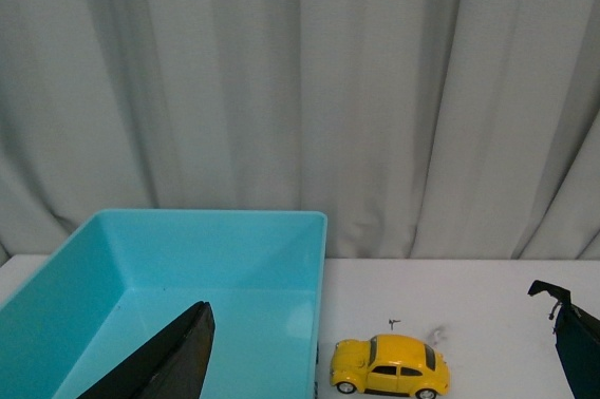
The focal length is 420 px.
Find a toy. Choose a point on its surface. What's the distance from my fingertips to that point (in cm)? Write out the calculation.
Where the fingertips would meet: at (374, 304), depth ≈ 10.2 cm
Toy: at (397, 365), depth ≈ 35.5 cm
Ahead = object depth − fingertip depth = 35.5 − 10.2 = 25.3 cm
Right of the fingertips ≈ 4.2 cm
Down from the fingertips ≈ 10.5 cm
Total distance = √(ahead² + right² + down²) = √(25.3² + 4.2² + 10.5²) = 27.7 cm
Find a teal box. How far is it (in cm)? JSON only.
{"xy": [134, 267], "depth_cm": 47.0}
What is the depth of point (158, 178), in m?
0.46
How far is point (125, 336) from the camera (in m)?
0.42
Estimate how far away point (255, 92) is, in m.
0.40
